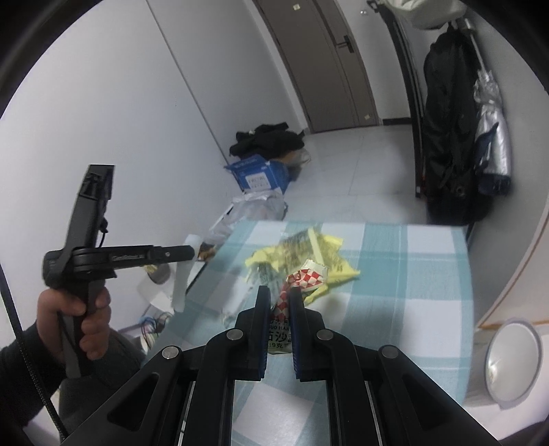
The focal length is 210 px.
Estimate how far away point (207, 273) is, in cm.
38.8
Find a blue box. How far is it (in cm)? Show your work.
Position in the image: (256, 174)
Opposite edges: (231, 171), (289, 175)
Span in the image = sqrt((289 - 231)**2 + (175 - 171)**2) = 58 px
Actual span ~ 40.3 cm
Distance from the camera = focal length * actual span / span in the image = 210 * 40.3 / 58 = 145.9 cm
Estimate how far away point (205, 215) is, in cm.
120.7
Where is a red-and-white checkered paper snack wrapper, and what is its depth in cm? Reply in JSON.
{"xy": [309, 278], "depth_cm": 13.0}
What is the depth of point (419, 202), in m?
0.889
